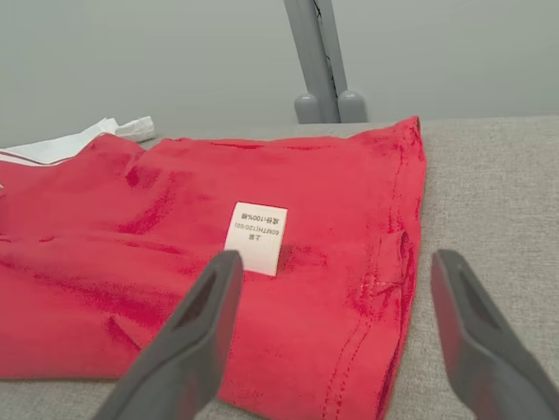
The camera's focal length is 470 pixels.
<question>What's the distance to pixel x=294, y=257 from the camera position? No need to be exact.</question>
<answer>Roughly 22 cm from the viewpoint.</answer>
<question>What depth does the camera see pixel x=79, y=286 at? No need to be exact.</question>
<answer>Around 23 cm.</answer>
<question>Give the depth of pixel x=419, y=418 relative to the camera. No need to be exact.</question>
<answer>The depth is 16 cm.</answer>
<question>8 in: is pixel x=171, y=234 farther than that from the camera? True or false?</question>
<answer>True</answer>
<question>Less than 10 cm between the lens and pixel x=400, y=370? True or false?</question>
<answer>False</answer>
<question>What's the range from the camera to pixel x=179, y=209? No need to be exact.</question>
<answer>The camera is 28 cm from pixel x=179, y=209.</answer>
